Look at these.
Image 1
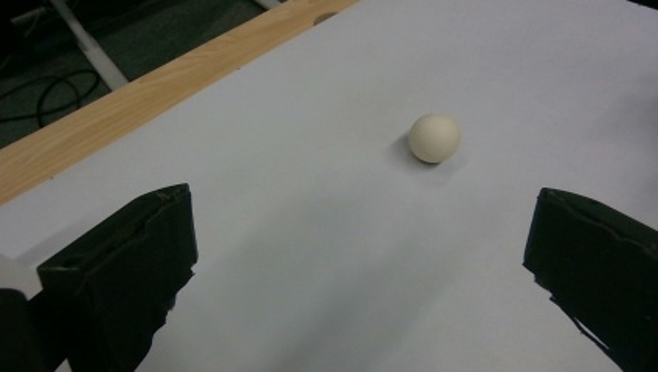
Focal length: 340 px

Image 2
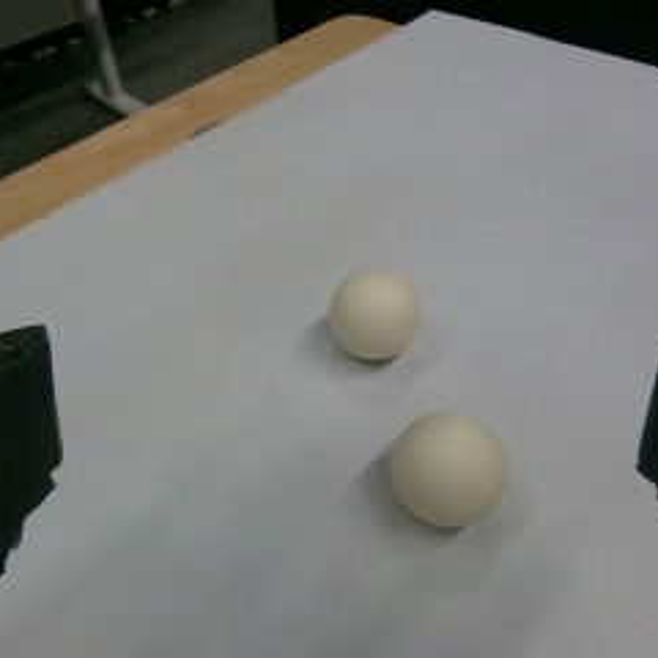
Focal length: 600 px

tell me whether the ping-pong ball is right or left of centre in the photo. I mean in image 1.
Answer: right
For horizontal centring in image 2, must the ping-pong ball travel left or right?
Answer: left
